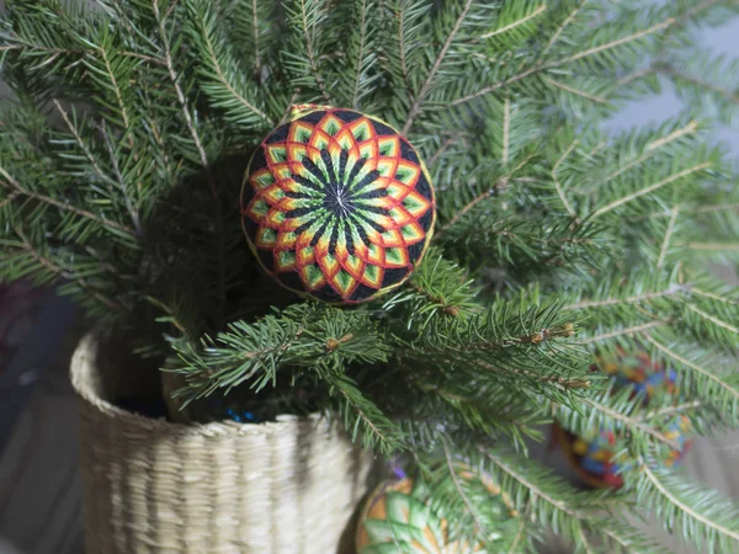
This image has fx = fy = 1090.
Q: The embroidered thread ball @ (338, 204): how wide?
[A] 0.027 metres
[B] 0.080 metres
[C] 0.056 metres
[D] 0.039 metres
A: B
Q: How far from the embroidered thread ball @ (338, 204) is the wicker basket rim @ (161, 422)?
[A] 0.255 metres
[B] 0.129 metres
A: B
